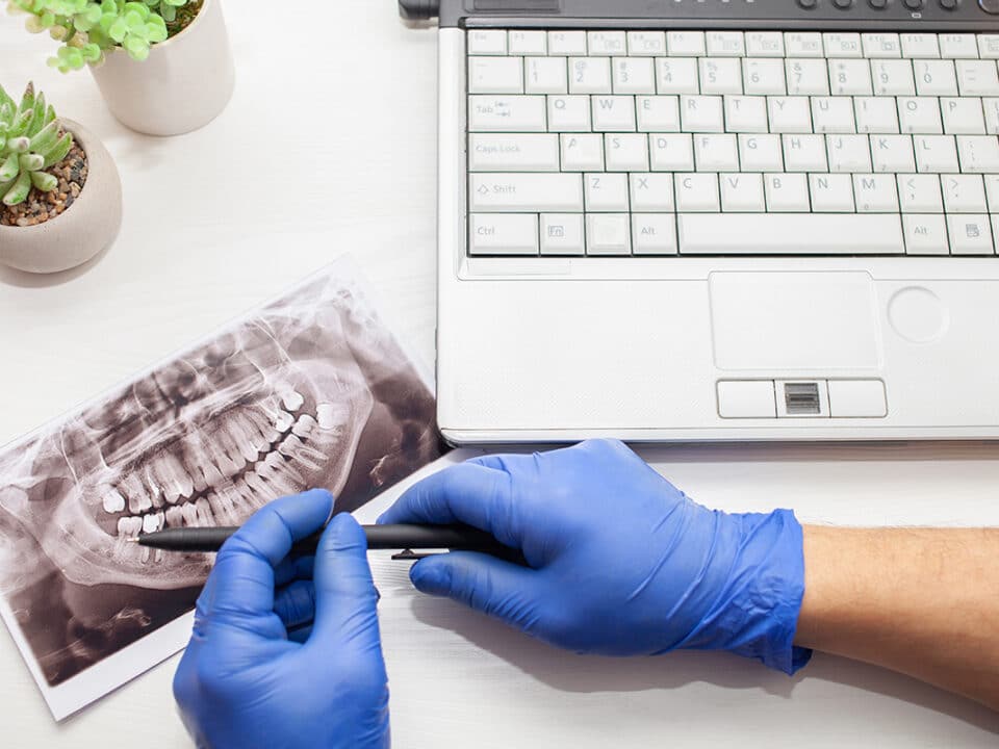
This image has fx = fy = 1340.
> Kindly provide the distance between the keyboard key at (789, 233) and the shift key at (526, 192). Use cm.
~11.1 centimetres
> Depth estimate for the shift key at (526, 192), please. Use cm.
~55.4 centimetres
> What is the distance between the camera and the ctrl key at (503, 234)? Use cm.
~55.0 centimetres
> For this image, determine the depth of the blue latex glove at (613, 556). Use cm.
~53.2 centimetres
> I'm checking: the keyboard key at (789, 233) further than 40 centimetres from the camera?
Yep
